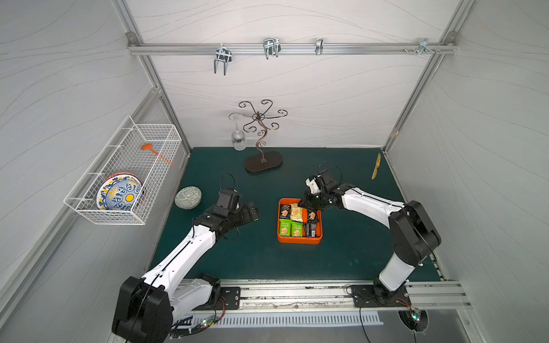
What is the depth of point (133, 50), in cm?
79.7
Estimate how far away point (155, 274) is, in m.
0.432
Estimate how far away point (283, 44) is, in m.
0.827
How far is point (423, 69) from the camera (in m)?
0.918
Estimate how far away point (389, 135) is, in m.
1.218
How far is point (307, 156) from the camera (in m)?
1.185
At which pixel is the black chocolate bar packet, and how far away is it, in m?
(310, 225), 0.900 m
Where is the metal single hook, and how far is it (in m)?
(319, 49), 0.795 m
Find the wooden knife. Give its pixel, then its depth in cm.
(374, 176), 110.3 cm
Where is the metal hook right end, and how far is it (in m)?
(423, 46), 0.778 m
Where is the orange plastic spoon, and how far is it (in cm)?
(145, 146), 79.1 cm
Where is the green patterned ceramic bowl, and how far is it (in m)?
(186, 197), 1.001 m
